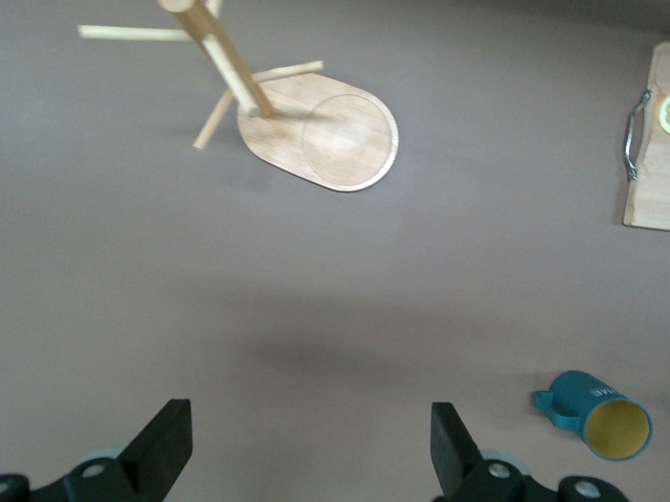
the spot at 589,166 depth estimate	54.4 cm
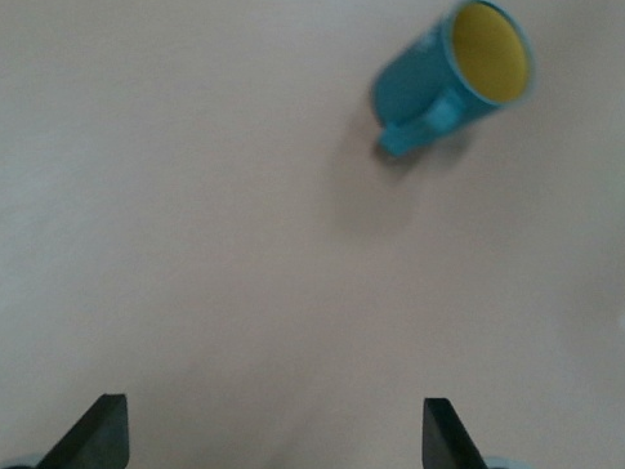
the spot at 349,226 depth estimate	37.4 cm
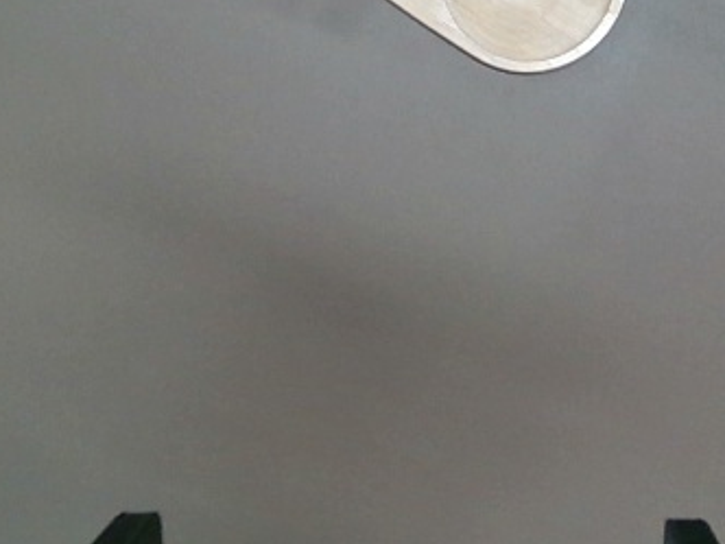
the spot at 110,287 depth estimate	64.3 cm
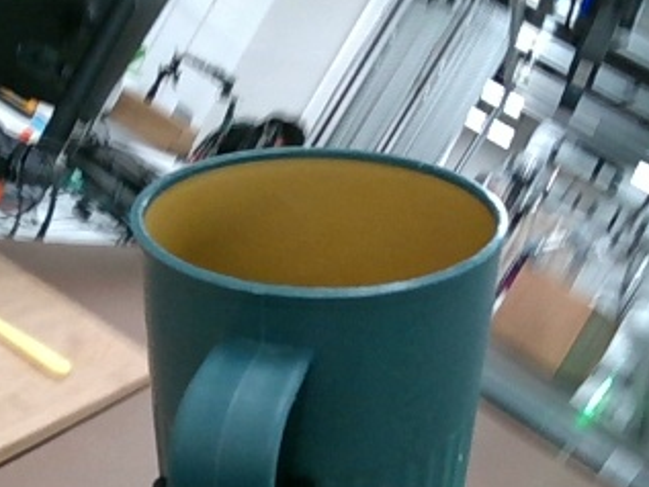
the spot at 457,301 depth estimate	14.0 cm
